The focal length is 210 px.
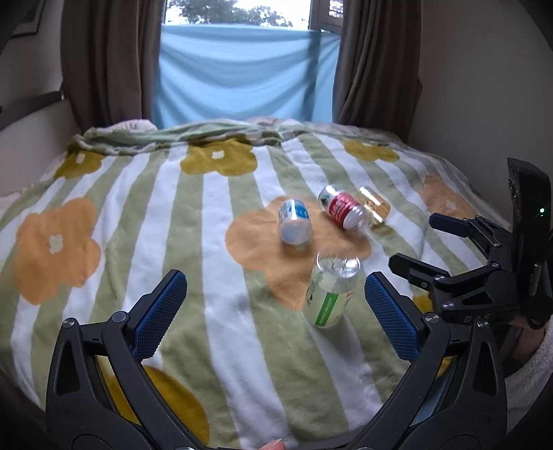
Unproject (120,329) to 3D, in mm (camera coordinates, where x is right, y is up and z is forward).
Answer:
(-58, -43, 55)

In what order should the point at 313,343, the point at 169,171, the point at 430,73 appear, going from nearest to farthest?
1. the point at 313,343
2. the point at 169,171
3. the point at 430,73

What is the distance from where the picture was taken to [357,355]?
229mm

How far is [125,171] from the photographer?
0.52 meters

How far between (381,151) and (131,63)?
45.08 inches

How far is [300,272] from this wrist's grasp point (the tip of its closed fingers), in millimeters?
229

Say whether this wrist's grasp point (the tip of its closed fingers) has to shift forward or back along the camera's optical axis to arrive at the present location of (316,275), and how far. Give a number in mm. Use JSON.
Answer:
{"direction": "forward", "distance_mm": 112}

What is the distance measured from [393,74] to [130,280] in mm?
1551

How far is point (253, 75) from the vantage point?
100.7 centimetres

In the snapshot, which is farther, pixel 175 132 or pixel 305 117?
pixel 305 117

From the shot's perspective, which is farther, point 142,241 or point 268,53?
point 268,53

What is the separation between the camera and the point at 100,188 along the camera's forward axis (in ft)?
1.39

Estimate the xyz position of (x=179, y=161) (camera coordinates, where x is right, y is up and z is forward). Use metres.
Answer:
(-0.301, 0.161, 0.601)

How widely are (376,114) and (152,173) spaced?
128.4 cm

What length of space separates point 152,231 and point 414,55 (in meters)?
1.62

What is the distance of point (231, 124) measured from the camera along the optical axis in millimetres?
776

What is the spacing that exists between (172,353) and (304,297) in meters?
0.21

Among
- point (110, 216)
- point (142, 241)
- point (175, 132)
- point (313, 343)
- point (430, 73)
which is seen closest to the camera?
point (313, 343)

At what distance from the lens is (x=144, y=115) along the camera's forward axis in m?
0.86

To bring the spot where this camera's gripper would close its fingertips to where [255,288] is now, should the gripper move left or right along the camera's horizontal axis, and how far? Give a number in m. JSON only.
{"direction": "left", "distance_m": 0.032}

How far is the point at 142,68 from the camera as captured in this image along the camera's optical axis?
687 millimetres

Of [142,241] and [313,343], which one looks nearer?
[313,343]

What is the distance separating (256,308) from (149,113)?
1.08 meters

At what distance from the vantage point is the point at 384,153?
2.380ft

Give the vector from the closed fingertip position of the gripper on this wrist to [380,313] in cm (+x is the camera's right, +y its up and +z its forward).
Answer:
(5.2, -1.5, -4.0)

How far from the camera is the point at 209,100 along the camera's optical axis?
3.365 feet

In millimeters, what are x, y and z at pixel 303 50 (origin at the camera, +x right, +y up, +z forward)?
(157, 949, 973)
